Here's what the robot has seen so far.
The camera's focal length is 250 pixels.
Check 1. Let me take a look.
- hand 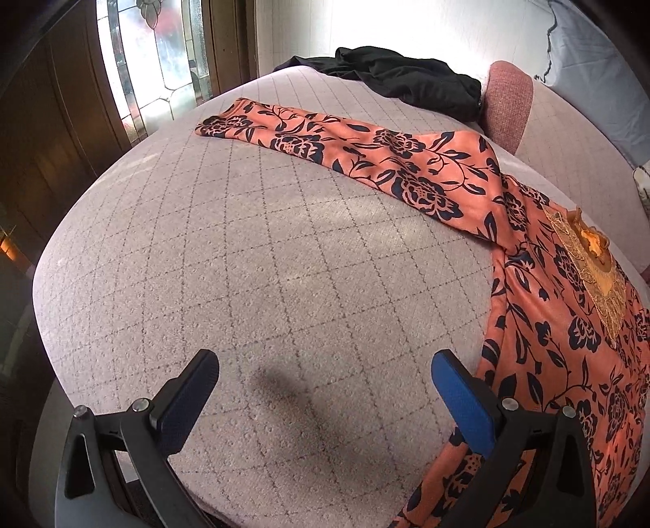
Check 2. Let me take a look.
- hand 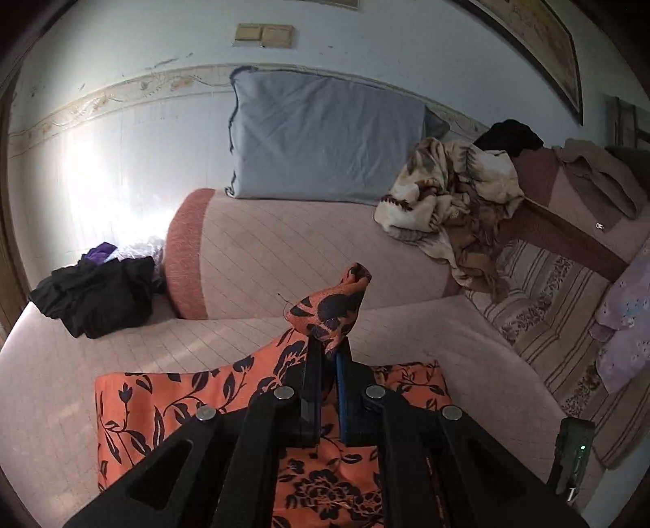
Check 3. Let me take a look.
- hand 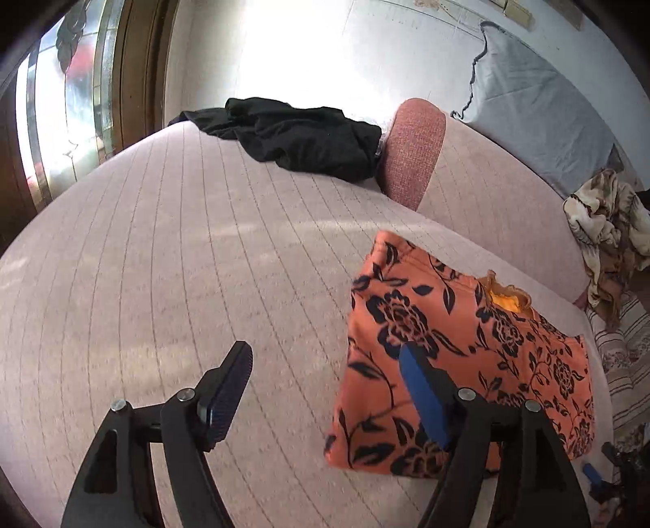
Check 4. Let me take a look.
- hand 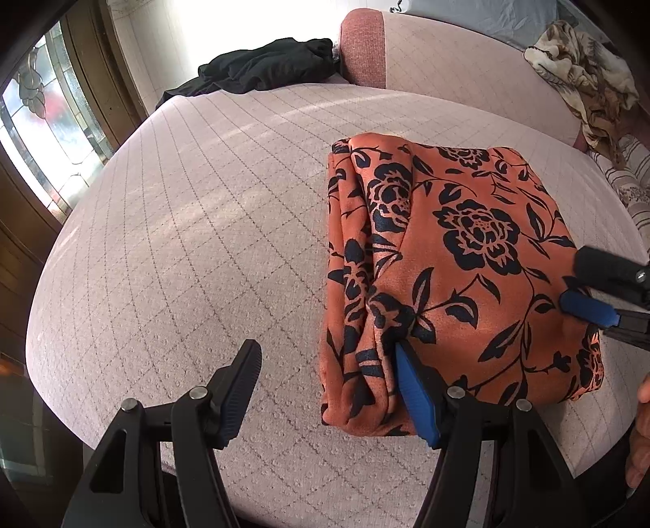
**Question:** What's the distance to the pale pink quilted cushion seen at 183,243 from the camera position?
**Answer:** 201 mm

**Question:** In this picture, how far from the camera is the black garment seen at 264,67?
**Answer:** 340 mm

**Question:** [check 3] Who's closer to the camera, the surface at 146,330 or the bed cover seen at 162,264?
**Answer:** The surface at 146,330

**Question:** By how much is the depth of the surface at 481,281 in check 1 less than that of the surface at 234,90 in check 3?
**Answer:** 492 mm

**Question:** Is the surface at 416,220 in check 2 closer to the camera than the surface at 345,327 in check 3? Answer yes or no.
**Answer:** No

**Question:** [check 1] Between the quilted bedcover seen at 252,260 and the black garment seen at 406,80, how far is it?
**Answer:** 467 mm

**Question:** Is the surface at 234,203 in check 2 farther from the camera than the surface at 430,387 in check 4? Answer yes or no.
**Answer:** Yes

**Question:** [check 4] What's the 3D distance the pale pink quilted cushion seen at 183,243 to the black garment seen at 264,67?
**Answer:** 395 mm

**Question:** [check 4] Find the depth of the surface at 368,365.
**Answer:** 110 mm

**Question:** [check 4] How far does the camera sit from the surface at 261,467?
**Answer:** 116 mm

